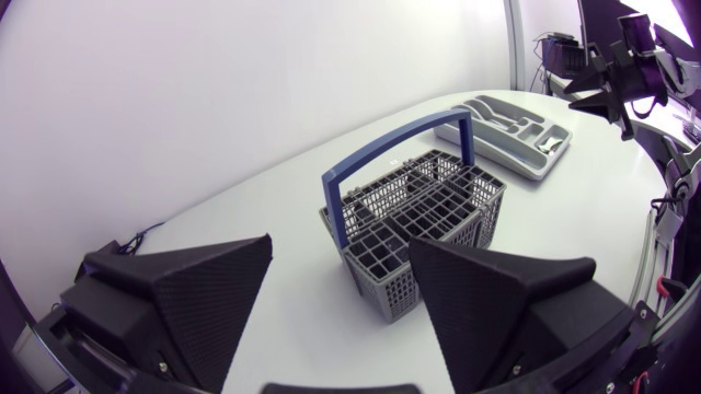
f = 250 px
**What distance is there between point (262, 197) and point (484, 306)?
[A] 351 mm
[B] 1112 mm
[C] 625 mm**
C

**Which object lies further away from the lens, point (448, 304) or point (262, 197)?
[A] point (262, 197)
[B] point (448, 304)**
A

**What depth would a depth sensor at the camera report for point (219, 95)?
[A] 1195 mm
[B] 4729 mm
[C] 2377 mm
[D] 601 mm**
D

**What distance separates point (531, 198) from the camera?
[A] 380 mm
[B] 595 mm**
A

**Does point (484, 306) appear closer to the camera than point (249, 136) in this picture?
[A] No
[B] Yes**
B

